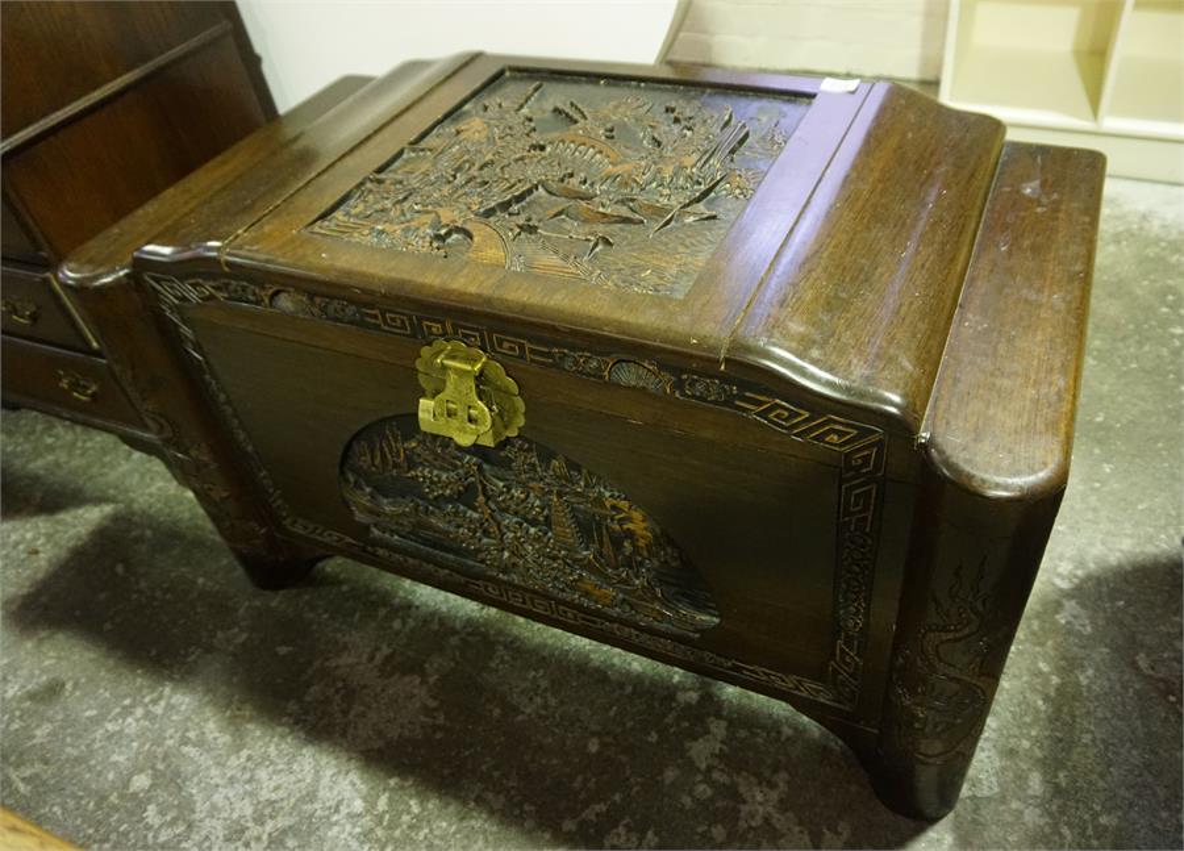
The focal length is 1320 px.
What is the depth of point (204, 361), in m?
1.30
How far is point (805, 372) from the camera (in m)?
0.99
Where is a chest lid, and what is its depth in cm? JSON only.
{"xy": [636, 213], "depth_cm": 118.0}
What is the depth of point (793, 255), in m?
1.09
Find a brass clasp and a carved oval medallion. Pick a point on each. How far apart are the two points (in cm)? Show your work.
Brass clasp: pixel (467, 395), depth ≈ 114.9 cm
Carved oval medallion: pixel (522, 524), depth ≈ 128.9 cm
Gap across the image ≈ 13.0 cm
Depth gap = 128.9 − 114.9 = 14.0 cm
Total distance = √(gap across the image² + depth gap²) = √(13.0² + 14.0²) = 19.1 cm
